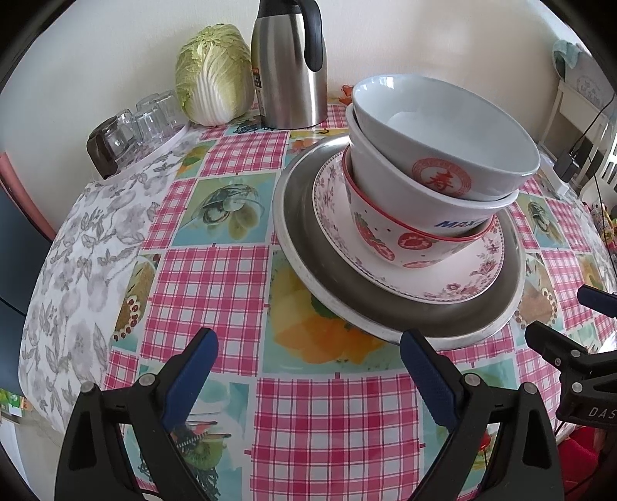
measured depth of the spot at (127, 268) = 22.6cm
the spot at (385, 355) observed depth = 16.9cm
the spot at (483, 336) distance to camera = 11.7cm
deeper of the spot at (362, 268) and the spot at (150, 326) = the spot at (150, 326)
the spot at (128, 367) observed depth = 16.5cm
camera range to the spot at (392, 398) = 14.9cm
